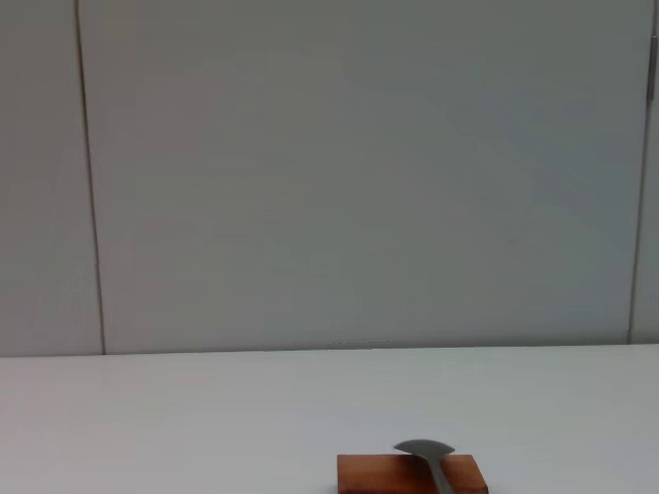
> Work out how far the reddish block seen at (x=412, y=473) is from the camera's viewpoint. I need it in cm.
about 25.5 cm
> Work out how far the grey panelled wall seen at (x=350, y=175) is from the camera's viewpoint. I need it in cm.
about 45.1 cm
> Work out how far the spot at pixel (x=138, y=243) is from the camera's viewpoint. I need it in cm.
about 45.7 cm
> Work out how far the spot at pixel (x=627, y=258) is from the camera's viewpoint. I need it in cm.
about 46.8 cm
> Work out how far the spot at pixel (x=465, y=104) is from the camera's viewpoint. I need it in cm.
about 44.2 cm
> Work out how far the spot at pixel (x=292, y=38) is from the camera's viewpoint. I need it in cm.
about 43.0 cm
